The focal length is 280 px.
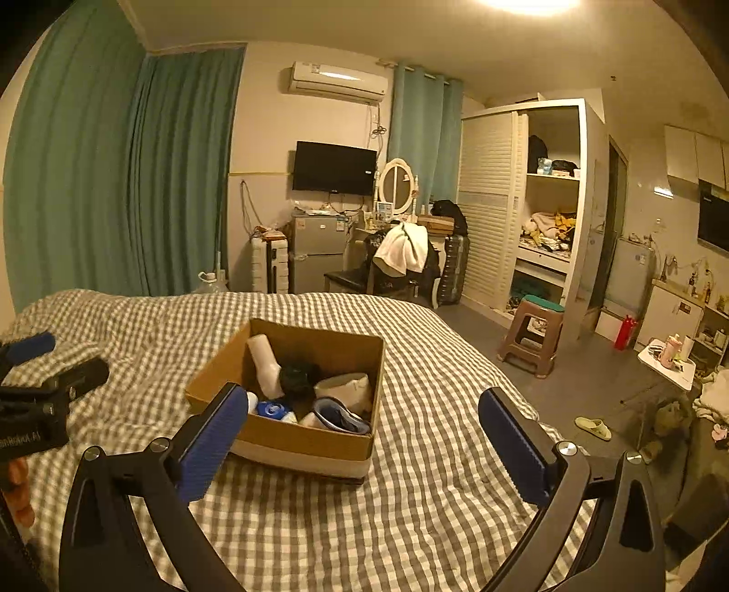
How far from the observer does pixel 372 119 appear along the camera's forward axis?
89.62 inches

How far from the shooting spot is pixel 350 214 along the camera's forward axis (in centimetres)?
247.5

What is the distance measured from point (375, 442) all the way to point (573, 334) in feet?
8.639

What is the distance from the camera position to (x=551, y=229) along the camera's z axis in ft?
6.807

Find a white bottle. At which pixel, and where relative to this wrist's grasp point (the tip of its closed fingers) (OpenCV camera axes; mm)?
[267,364], offset (-147, 53, 270)

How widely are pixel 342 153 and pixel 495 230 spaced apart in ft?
5.223

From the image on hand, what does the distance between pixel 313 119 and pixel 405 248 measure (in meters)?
1.647

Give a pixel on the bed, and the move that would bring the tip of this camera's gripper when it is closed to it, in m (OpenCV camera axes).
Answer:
(433, 501), offset (0.086, 0.208, 0.152)

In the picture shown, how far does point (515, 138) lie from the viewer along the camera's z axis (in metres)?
1.942

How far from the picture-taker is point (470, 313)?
2.646m

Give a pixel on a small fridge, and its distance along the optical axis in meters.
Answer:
(317,253), 2.167 meters

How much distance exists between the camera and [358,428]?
10.34 inches

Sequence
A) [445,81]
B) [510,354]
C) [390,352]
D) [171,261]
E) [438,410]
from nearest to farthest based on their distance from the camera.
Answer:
1. [438,410]
2. [390,352]
3. [510,354]
4. [171,261]
5. [445,81]

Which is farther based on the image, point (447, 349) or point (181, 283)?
point (181, 283)

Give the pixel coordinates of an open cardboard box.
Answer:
(315,444)

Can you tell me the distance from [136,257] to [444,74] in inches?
141.20

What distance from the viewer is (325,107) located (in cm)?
207.4

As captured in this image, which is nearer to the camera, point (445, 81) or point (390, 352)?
point (390, 352)

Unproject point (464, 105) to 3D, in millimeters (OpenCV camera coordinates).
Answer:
(1145, -2291, 2471)

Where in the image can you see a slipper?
(592,428)

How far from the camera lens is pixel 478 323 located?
242.6cm

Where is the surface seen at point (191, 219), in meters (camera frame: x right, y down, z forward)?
(-1.483, -0.740, 2.009)

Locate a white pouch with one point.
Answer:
(346, 385)
